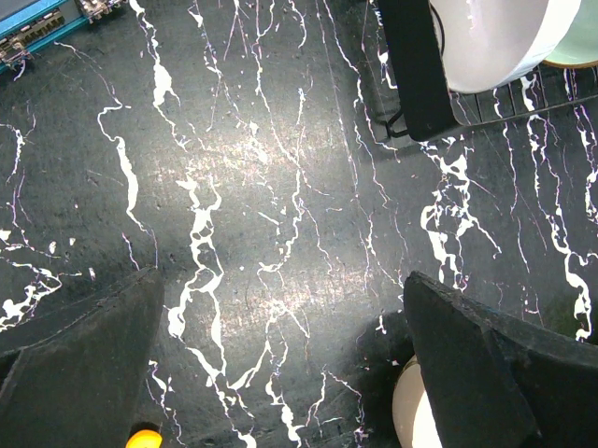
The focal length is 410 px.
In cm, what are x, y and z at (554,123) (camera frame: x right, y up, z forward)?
(24.3, 9.6, 38.8)

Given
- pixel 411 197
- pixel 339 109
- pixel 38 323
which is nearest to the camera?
pixel 38 323

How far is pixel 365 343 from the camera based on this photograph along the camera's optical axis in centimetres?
32.3

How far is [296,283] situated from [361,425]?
129 millimetres

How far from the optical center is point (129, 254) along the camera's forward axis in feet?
0.868

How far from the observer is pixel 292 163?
11.88 inches

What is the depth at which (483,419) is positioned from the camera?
0.295 ft

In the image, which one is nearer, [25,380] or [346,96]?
[25,380]

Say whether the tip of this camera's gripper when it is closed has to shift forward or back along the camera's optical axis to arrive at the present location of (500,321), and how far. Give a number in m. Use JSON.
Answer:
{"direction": "back", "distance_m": 0.053}

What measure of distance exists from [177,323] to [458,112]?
28.5cm

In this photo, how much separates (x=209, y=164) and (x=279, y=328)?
12.9 centimetres

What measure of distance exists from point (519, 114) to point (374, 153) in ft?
0.483

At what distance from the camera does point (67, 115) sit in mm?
252

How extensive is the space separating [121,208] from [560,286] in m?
0.397

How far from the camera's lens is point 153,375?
0.270 metres

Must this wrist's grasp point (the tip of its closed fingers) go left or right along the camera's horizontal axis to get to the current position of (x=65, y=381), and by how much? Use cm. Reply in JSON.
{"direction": "left", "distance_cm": 4.3}

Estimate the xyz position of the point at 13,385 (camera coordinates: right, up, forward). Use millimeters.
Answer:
(-49, -27, 67)

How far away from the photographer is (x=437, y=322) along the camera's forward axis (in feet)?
0.382

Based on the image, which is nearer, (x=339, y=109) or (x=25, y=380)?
(x=25, y=380)

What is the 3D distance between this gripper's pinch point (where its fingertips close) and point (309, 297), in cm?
16.3

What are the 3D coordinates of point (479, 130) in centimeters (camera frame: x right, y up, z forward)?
(15.9, 8.3, 35.8)

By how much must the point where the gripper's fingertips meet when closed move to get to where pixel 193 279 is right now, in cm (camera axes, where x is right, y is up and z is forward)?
(-6.7, -1.9, 12.9)

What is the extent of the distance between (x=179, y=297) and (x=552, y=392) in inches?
9.60

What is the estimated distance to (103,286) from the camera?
0.259 metres

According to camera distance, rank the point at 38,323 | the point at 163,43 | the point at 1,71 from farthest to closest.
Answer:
the point at 163,43, the point at 1,71, the point at 38,323

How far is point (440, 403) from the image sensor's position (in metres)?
0.115

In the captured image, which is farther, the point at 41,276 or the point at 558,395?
the point at 41,276
